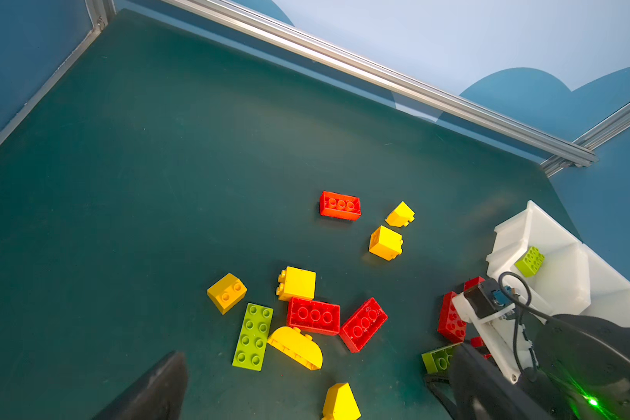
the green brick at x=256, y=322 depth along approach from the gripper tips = 15.4 centimetres
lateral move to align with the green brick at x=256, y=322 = left 6.4 centimetres
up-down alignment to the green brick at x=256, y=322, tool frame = down 15.8 centimetres
